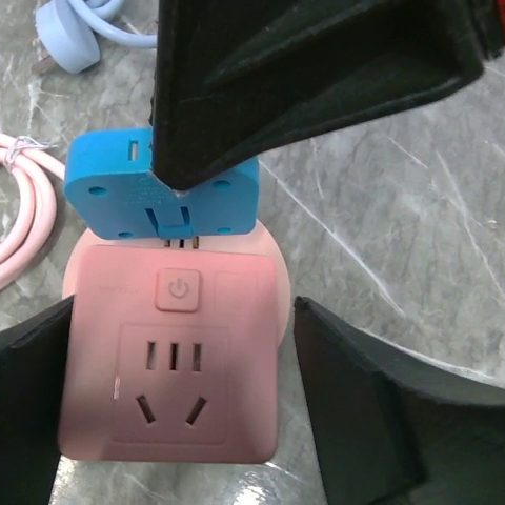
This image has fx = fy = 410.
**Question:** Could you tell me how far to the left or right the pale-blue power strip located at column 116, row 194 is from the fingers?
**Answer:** Left: 2.4 centimetres.

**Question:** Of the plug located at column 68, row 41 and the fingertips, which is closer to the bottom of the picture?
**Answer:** The fingertips.

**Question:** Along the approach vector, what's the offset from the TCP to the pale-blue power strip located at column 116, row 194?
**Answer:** 1.6 centimetres.

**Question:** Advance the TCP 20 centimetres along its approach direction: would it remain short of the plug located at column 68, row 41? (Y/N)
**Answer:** N.

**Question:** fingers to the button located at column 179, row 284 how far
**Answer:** 3.1 centimetres.

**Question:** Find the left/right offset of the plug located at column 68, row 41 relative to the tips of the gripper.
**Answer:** Left: 7.0 centimetres.

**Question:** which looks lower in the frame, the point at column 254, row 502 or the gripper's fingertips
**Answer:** The point at column 254, row 502.

